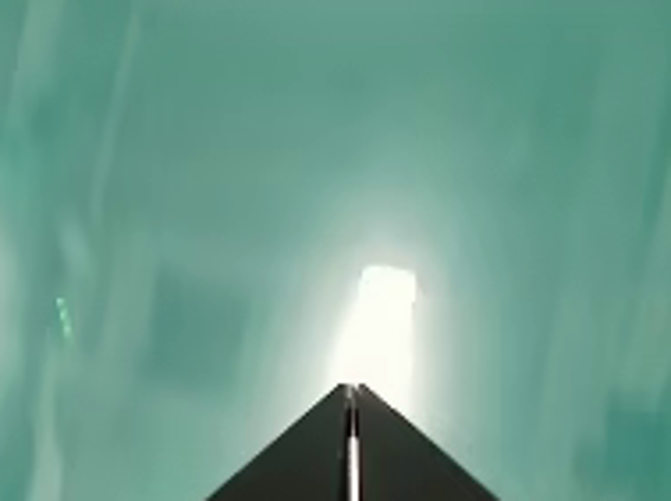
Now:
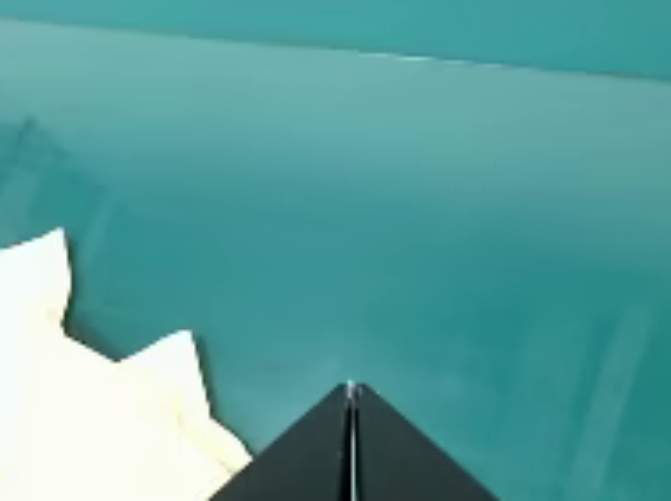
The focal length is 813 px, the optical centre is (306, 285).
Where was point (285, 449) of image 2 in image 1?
on the gripper
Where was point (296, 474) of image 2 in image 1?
on the gripper
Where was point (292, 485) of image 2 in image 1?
on the gripper
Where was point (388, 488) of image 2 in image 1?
on the gripper
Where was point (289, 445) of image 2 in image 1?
on the gripper
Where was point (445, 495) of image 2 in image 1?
on the gripper
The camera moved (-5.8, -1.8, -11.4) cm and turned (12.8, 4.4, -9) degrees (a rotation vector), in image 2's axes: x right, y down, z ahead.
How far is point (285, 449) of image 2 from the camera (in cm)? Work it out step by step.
In image 1: it moves with the camera, so can't triangulate
Depth ≈ 13.2 cm
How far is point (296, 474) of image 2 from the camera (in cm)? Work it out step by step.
In image 1: it moves with the camera, so can't triangulate
Depth ≈ 12.2 cm
